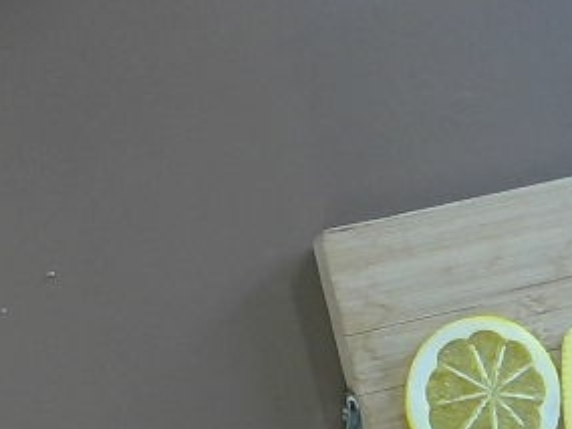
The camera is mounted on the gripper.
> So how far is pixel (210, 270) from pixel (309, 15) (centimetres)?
11.3 centimetres
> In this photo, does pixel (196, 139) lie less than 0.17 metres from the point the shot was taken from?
no
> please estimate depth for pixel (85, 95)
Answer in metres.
0.366 metres
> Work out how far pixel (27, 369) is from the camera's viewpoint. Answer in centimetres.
33.9 centimetres
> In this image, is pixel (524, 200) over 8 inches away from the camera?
yes
